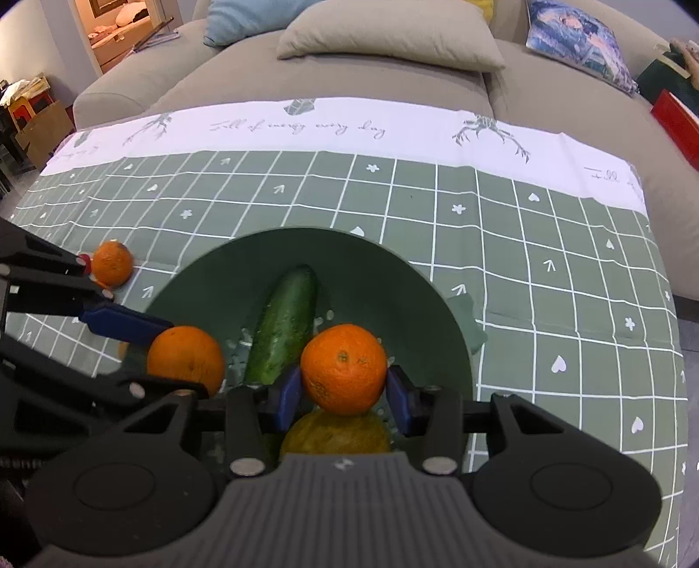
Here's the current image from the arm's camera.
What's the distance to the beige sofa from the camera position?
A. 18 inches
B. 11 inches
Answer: A
